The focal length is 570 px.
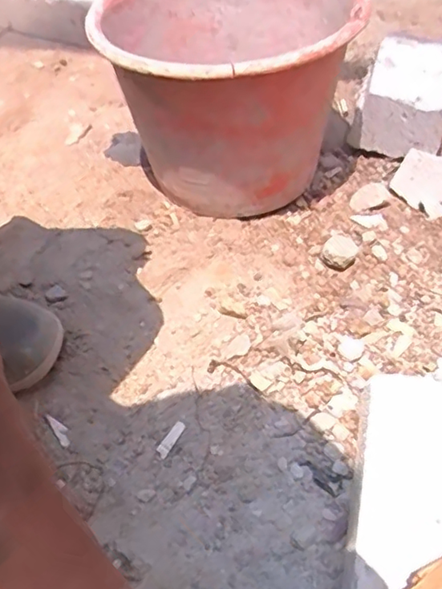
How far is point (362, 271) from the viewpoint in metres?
0.606

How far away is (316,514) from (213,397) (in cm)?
13.4

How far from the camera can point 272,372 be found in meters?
0.526

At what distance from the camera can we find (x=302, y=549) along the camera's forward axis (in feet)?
1.389

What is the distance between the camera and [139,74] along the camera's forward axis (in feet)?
1.756

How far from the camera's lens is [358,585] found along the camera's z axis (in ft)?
1.126

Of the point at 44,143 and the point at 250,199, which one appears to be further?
the point at 44,143

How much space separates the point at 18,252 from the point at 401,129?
46.6 cm

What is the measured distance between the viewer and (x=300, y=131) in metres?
0.578

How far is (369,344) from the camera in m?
0.544

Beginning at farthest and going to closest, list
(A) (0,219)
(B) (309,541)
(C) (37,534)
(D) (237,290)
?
(A) (0,219) > (D) (237,290) > (B) (309,541) > (C) (37,534)

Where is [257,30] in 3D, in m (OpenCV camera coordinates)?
(0.044, -0.315, 0.700)

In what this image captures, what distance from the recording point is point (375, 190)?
26.61 inches

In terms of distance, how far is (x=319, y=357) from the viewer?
0.534 metres

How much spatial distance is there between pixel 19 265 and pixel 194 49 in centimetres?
34.7

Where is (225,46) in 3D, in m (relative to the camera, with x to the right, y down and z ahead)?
(0.006, -0.307, 0.724)

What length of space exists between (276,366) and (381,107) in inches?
13.83

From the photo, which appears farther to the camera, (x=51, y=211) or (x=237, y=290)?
(x=51, y=211)

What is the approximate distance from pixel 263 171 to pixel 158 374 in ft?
0.781

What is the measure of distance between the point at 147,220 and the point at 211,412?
0.263 m

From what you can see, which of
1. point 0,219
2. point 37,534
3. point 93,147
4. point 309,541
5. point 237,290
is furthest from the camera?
point 93,147

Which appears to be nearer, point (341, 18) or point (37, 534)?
point (37, 534)

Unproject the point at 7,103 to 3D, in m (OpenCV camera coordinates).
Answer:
(-0.312, -0.278, 0.844)
